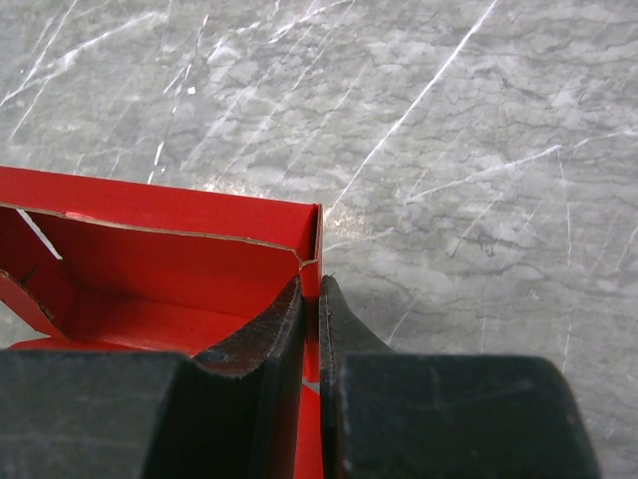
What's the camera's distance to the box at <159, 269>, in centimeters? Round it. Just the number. 17
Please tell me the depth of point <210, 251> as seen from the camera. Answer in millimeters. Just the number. 159
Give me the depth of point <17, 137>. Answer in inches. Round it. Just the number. 12
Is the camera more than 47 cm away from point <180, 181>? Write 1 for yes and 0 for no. 0
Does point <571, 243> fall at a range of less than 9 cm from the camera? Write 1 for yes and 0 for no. 0
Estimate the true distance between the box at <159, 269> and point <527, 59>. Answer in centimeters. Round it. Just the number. 24
